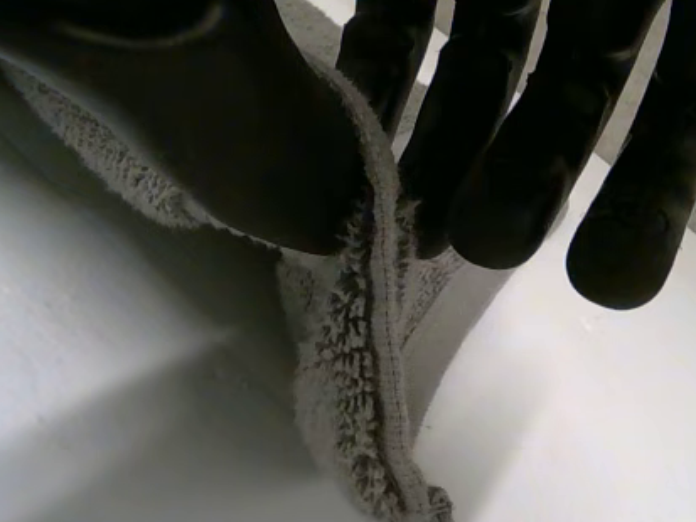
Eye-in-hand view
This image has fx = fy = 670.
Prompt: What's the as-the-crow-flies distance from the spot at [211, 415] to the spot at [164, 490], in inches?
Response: 1 inch

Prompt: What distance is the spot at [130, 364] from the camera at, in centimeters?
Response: 16 centimeters

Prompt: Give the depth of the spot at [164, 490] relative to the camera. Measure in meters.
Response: 0.14 meters

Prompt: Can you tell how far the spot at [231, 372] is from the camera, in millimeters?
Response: 169 millimeters

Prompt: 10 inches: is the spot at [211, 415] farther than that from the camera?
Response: no

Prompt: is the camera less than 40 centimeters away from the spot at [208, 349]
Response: yes

